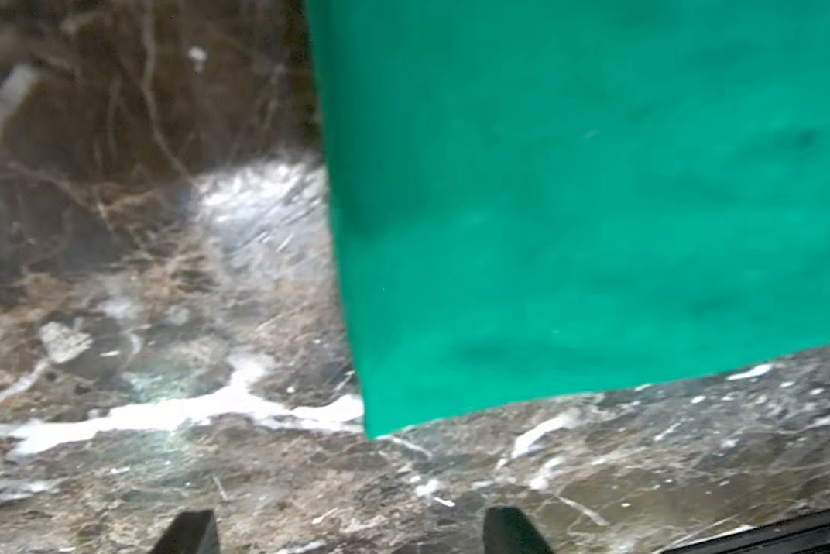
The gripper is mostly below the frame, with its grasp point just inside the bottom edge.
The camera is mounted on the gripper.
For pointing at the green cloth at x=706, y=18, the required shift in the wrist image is up.
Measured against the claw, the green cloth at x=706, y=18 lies right.
